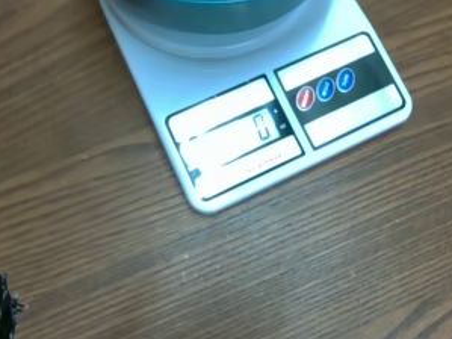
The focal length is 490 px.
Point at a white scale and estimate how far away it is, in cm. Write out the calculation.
Position in the image: (269, 96)
Edge pixels: (144, 102), (356, 1)
Span in the image = √((356 - 144)² + (102 - 1)²) = 235 px
Physical span ≈ 15.1 cm
Distance = focal length × physical span / span in the image = 490 × 15.1 / 235 = 31.5 cm
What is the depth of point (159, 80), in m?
0.298
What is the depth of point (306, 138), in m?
0.297
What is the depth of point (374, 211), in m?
0.300
